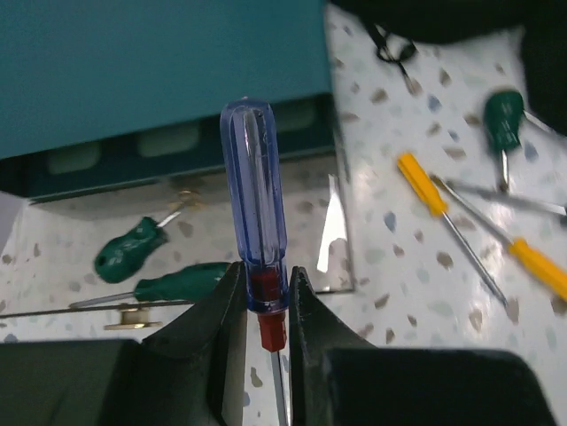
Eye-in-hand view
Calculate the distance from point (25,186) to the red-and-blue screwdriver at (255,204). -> 34.0 cm
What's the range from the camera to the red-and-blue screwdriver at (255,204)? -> 12.2 cm
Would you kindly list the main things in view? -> Screwdrivers, a teal box-like object, a clear tray, black gripper fingers, a speckled surface
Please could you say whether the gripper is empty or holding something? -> The gripper is holding something between its black fingers.
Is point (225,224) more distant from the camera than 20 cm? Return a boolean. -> true
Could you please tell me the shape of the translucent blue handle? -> Long and roughly cylindrical
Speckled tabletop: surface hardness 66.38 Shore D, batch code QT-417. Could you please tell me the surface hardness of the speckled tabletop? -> The speckled tabletop has a surface hardness of 66.38 Shore D.
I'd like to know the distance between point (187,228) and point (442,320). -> 28.2 cm
